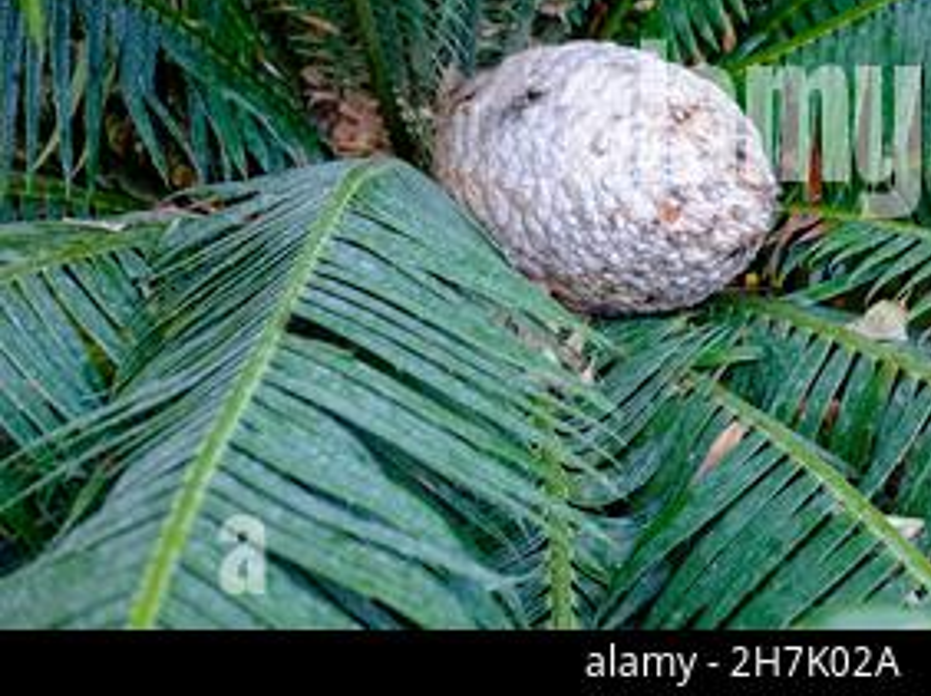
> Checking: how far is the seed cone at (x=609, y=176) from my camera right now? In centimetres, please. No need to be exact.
195 centimetres.
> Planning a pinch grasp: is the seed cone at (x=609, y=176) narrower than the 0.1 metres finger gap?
No.
